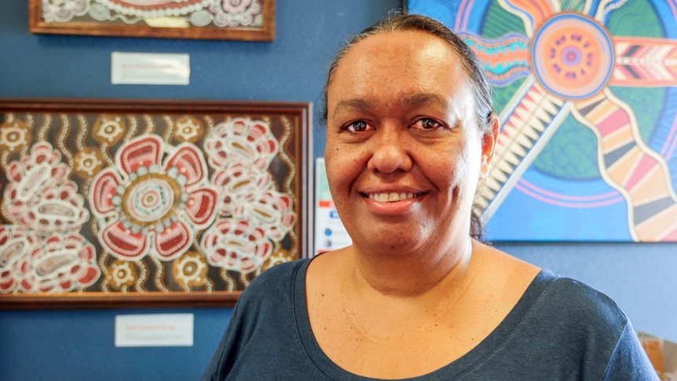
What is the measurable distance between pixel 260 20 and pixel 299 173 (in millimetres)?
386

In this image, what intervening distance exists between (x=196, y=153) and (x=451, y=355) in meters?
0.83

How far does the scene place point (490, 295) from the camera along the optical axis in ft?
2.38

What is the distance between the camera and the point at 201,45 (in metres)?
1.32

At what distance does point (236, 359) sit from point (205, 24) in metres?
0.82

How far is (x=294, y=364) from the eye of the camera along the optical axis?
2.46 feet

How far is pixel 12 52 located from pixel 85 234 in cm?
47

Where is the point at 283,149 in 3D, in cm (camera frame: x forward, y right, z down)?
(131, -13, -10)

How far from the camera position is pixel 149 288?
1.27 metres

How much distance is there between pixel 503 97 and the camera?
1.37 metres

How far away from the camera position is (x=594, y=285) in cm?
141

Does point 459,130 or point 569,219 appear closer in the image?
point 459,130

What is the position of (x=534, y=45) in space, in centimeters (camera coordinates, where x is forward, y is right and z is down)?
(138, 50, -37)

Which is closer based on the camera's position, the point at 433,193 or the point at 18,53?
the point at 433,193

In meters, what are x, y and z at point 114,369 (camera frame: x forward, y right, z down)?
(1.28, -0.53, 0.43)

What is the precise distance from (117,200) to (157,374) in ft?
1.40

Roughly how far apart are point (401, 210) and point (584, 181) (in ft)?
2.98

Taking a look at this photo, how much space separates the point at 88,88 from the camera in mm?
1288

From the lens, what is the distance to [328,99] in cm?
79

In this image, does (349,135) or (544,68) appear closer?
(349,135)

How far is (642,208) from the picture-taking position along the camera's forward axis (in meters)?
1.41
